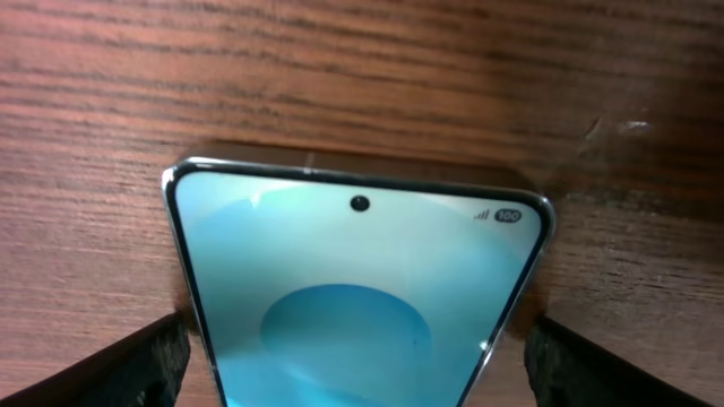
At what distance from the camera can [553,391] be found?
0.274 ft

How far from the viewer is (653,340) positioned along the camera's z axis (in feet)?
0.323

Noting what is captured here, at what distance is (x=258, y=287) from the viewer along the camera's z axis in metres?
0.079

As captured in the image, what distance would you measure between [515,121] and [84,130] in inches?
3.08

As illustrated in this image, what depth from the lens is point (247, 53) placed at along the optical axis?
5.9 centimetres

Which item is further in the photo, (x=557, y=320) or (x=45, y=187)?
(x=557, y=320)

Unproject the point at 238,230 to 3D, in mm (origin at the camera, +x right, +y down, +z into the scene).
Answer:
(-24, 5, 70)

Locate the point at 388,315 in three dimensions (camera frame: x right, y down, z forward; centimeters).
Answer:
(0.6, 2.5, 8.2)

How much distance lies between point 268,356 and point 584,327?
83mm

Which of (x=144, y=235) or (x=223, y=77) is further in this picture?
(x=144, y=235)

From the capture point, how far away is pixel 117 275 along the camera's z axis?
0.089 metres

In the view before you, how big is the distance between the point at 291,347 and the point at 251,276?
0.082 feet

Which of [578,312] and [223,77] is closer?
[223,77]

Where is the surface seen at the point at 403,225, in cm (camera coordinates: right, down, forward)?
(0.8, 0.4, 6.8)

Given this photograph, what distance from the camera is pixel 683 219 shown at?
7.5 cm

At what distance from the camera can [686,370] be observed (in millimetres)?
106

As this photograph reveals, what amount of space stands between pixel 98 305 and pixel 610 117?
124mm

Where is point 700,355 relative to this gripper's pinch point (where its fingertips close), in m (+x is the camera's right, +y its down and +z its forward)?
(0.096, 0.009, 0.006)

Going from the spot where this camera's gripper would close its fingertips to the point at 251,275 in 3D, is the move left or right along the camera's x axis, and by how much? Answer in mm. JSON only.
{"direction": "left", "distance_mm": 22}

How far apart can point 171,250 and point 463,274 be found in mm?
65

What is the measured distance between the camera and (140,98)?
0.208ft

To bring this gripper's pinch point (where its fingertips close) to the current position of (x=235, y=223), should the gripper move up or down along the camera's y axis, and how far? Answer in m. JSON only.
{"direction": "up", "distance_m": 0.030}

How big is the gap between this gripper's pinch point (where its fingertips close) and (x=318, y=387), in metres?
0.020

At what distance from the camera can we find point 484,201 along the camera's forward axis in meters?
0.065

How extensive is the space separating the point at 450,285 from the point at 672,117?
1.96 inches
